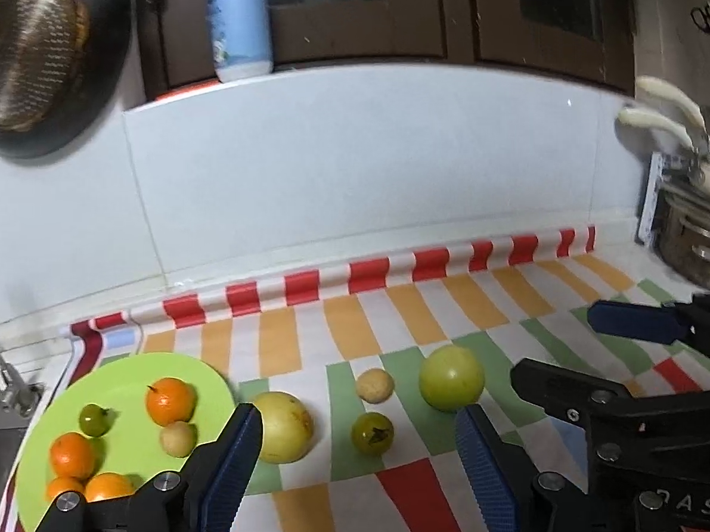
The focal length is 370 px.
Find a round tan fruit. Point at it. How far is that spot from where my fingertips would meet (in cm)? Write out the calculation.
Where the fingertips would meet: at (357, 410), depth: about 13.1 cm
Round tan fruit: at (374, 385), depth: about 27.2 cm
Forward = object depth - fingertip depth = 27.2 - 13.1 = 14.1 cm
Right of the fingertips: about 1.3 cm
Down from the fingertips: about 1.8 cm
Total distance = sqrt(forward^2 + right^2 + down^2) = sqrt(14.1^2 + 1.3^2 + 1.8^2) = 14.3 cm
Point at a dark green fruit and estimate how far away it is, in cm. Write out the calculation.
Location: (371, 433)
Edge pixels: (351, 434), (394, 434)
Size in the image = 394 - 351 = 43 px
Real size: about 2.8 cm
Depth = focal length * real size / size in the image = 370 * 2.8 / 43 = 24.1 cm
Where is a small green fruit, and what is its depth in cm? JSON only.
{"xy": [93, 419], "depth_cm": 24.3}
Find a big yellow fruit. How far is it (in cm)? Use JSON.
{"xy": [283, 426], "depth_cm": 22.0}
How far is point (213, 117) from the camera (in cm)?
30.1
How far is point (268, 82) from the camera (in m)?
0.29
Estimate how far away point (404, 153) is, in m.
0.37
